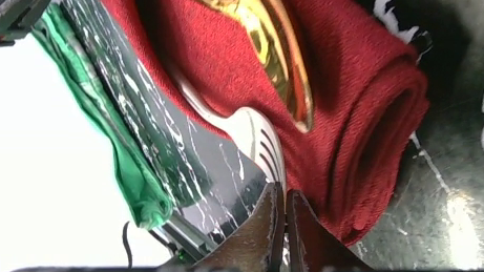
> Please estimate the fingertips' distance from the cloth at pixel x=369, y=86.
5.7 cm
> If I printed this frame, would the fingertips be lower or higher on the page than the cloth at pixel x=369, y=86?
lower
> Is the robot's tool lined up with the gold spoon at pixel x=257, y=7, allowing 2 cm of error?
nope
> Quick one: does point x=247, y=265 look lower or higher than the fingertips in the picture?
lower
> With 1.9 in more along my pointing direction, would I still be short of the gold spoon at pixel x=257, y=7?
nope
